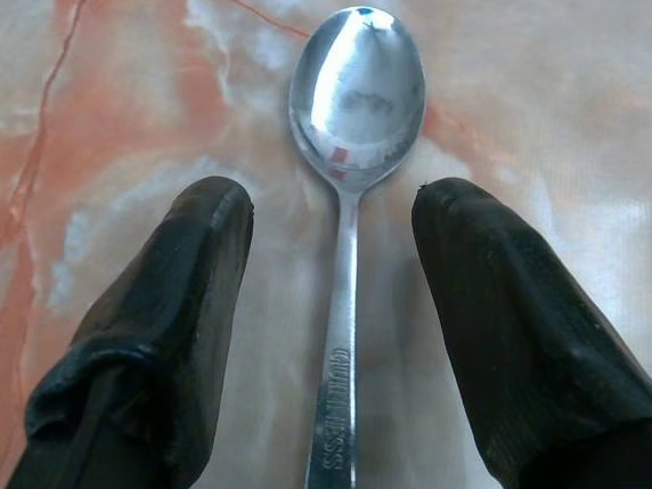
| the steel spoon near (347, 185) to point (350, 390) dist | 2.2 inches |
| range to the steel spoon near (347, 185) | 5.0 inches |
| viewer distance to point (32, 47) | 6.8 inches |
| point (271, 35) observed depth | 6.5 inches |
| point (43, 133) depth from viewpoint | 6.0 inches |
